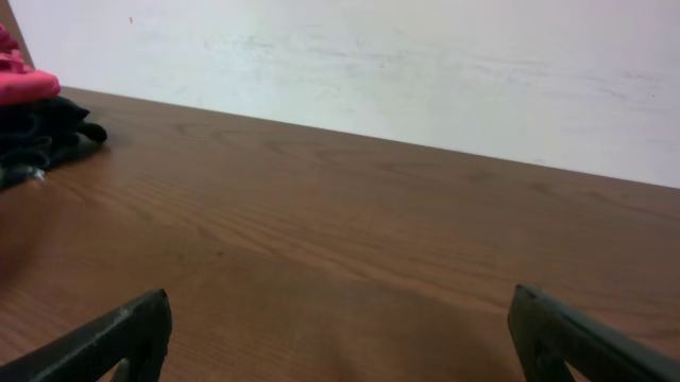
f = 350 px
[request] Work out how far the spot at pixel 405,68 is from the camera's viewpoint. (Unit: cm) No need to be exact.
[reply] 54 centimetres
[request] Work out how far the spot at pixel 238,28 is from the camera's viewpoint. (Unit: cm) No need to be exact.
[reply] 61 centimetres
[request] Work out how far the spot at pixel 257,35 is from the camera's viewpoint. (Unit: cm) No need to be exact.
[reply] 61 centimetres
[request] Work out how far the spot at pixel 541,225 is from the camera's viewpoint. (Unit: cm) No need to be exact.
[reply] 41 centimetres
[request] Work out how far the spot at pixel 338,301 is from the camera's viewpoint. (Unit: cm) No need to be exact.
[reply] 30 centimetres
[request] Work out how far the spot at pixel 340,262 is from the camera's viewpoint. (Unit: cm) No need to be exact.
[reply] 35 centimetres
